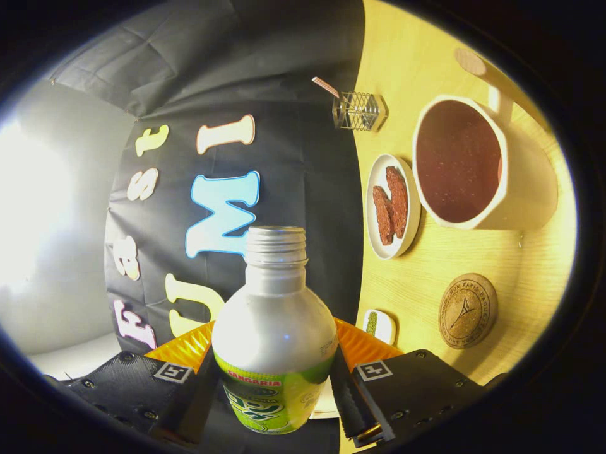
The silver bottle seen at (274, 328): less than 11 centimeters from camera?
Yes.

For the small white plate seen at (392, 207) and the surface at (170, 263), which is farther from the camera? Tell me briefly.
I think the surface at (170, 263).

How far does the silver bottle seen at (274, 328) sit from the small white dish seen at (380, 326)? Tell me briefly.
Approximately 29.8 centimeters.

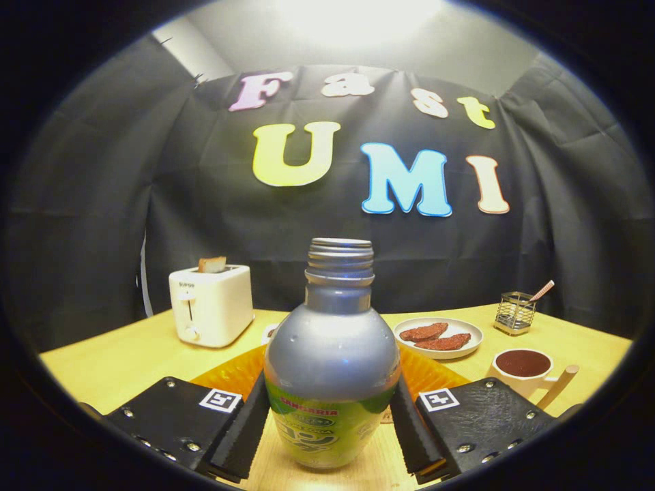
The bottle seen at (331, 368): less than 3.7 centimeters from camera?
No.

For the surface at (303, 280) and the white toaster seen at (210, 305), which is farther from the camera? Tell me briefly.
I think the surface at (303, 280).

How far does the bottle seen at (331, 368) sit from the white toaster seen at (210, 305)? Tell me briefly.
Approximately 32.8 centimeters.

